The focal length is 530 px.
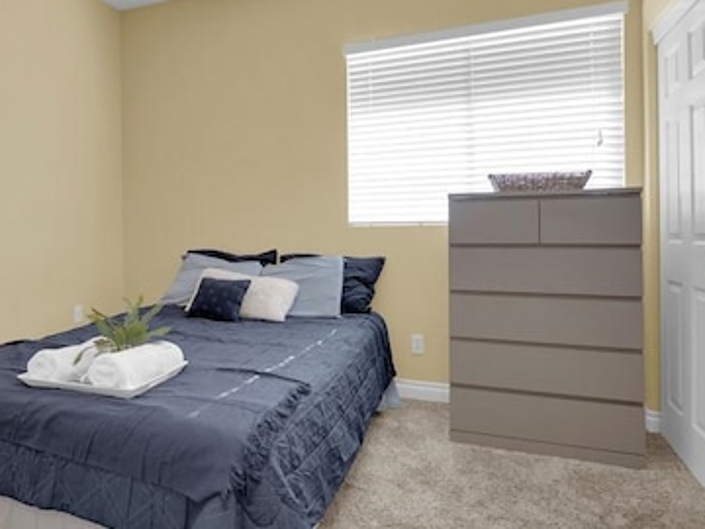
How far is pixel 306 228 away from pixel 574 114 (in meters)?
1.68

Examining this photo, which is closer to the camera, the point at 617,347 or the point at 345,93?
the point at 617,347

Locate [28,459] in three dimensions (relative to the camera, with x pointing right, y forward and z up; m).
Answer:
(-1.02, 1.56, -0.61)

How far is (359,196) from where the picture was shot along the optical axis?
347cm

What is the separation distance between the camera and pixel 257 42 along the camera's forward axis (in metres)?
3.51

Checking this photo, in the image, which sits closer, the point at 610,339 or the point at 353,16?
the point at 610,339

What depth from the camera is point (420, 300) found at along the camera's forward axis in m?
3.41

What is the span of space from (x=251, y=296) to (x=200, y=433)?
1574mm

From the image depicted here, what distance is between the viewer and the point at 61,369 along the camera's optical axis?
174 centimetres

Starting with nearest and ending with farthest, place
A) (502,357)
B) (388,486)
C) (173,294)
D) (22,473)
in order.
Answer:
(22,473) → (388,486) → (502,357) → (173,294)

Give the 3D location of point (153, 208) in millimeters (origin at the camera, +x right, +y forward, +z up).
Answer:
(-1529, 3855, 429)

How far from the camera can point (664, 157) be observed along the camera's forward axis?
9.29 feet

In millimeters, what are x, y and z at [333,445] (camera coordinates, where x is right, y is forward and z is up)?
(-86, 1995, -649)

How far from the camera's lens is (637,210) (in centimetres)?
254

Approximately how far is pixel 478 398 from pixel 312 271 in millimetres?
1110

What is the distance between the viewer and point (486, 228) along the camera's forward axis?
2692mm

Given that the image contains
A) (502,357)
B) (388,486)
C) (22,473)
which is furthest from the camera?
(502,357)

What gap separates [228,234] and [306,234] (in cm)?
59

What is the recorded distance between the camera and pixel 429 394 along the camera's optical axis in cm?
341

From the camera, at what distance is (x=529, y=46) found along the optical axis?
3170 mm

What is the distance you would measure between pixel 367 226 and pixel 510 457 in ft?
4.93

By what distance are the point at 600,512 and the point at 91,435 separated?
1846mm
